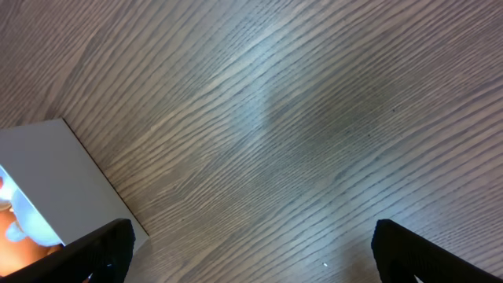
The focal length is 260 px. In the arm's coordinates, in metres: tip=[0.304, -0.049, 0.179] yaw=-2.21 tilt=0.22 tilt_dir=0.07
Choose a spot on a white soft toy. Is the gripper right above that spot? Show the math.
White soft toy: at (30, 226)
Where the gripper would land: (276, 127)
Error right in the image ≈ -0.271 m
Error up in the image ≈ -0.111 m
Image right, in the arm's axes = (cos(yaw), sin(yaw)) = (cos(-2.21), sin(-2.21)) = (-0.597, -0.803)
Image up, in the arm's axes = (-sin(yaw), cos(yaw)) = (0.803, -0.597)
Move = error right × image right + error up × image up = -0.271 × (-0.597, -0.803) + (-0.111) × (0.803, -0.597) = (0.073, 0.284) m
Target = tip + move = (0.304, -0.049) + (0.073, 0.284) = (0.377, 0.235) m
Length of the move = √(0.073² + 0.284²) = 0.293 m
Lined up (within 0.02 m)? 0.293 ≥ 0.02, so no
